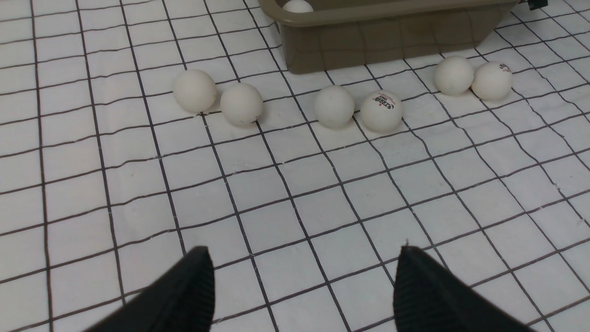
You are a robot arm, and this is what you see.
(1) Can you estimate how wide the plain ball at (193, 89) actually is?
A: 2.2 centimeters B: 4.1 centimeters
Solution: B
(2) The plain ball at (193, 89) — depth?
A: 39.2 centimeters B: 83.0 centimeters C: 175.5 centimeters D: 18.5 centimeters
Solution: A
